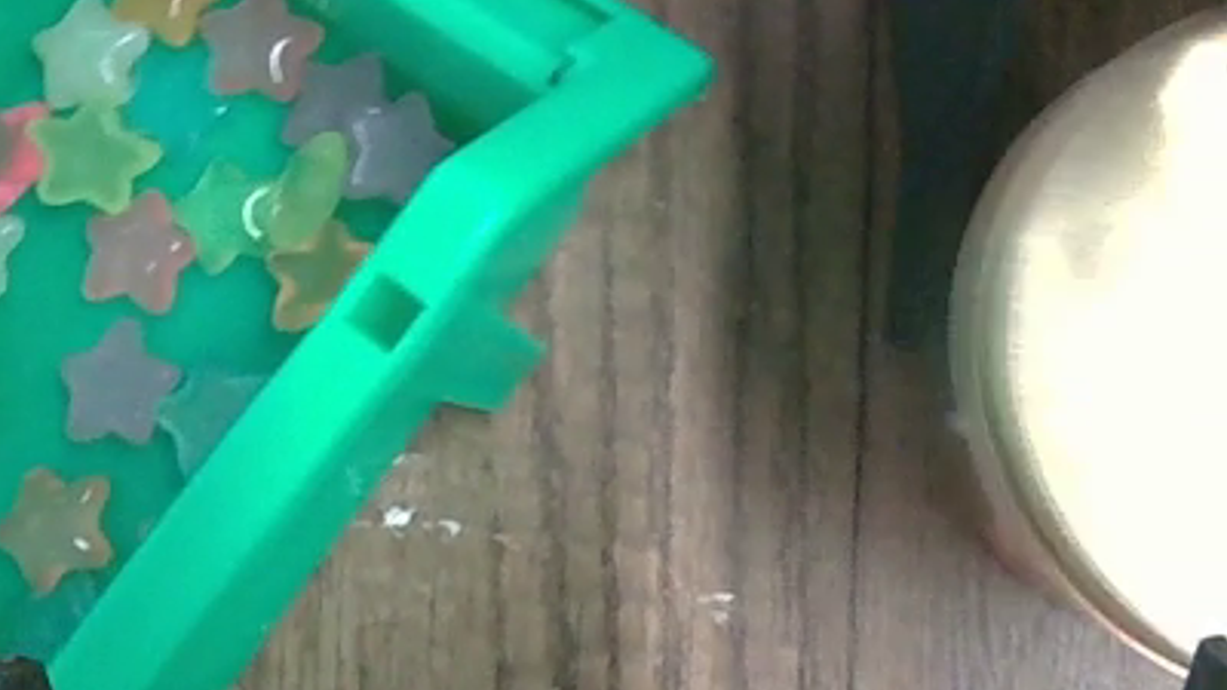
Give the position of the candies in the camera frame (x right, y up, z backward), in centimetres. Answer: (-8.3, 0.9, -21.3)
